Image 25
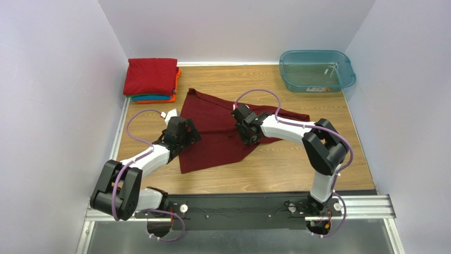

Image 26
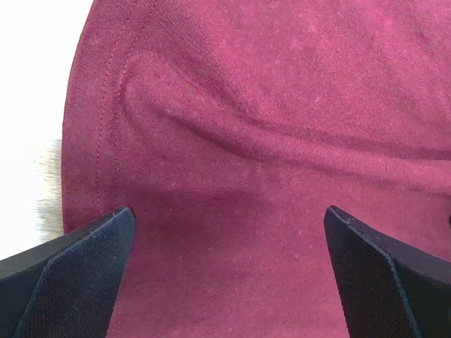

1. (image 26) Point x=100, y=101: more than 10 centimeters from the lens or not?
yes
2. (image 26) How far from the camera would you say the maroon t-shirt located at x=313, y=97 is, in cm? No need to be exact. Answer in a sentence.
The picture puts the maroon t-shirt located at x=313, y=97 at a depth of 18 centimeters.
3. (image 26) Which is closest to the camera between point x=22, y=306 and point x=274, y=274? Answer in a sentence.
Looking at point x=22, y=306 and point x=274, y=274, what sits nearer the lens is point x=22, y=306.
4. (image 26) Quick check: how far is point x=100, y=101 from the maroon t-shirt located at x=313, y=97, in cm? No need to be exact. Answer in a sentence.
Point x=100, y=101 and the maroon t-shirt located at x=313, y=97 sit about 10 centimeters from each other.
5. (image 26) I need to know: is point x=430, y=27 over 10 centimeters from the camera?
yes
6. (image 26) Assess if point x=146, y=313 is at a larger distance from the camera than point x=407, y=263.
yes
